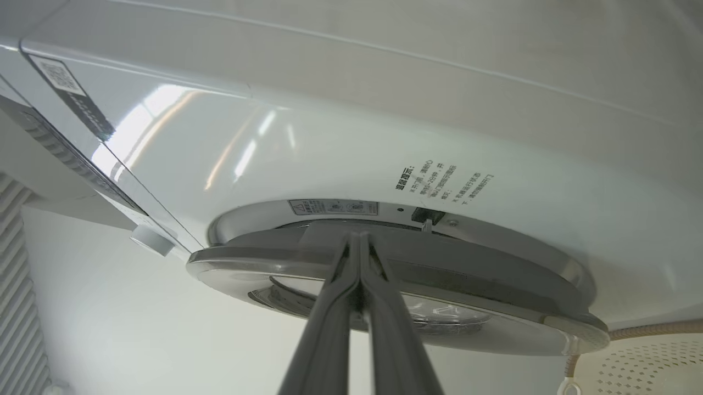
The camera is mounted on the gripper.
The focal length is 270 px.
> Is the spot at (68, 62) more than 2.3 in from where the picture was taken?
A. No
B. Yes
B.
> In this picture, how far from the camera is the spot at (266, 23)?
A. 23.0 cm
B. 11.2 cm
B.
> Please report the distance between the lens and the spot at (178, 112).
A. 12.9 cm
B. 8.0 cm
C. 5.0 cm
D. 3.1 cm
A.
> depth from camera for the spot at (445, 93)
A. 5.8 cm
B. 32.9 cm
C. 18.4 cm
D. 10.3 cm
D.
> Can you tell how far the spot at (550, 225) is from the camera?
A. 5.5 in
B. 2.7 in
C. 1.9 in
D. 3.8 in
A.
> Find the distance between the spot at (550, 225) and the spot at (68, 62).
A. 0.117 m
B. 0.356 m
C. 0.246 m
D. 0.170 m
C.
